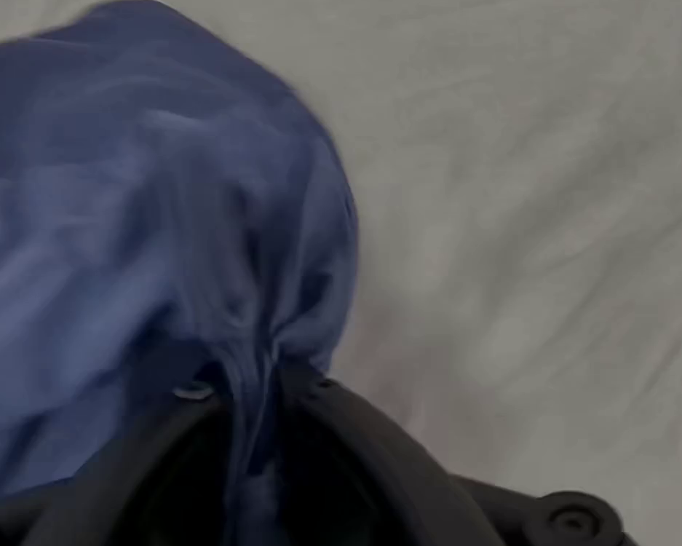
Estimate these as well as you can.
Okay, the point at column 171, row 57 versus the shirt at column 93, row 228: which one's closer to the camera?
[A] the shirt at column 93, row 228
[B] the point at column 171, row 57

[A] the shirt at column 93, row 228

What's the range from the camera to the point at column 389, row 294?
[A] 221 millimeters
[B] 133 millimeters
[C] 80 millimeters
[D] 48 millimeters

[B] 133 millimeters

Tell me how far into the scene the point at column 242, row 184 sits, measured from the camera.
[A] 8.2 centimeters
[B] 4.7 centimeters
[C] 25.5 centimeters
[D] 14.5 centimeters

[D] 14.5 centimeters

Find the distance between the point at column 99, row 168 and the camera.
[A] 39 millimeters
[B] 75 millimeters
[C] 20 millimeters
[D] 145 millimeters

[D] 145 millimeters

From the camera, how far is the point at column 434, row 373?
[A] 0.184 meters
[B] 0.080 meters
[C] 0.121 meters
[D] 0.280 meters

[C] 0.121 meters

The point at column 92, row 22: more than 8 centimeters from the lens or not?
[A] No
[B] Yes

[B] Yes

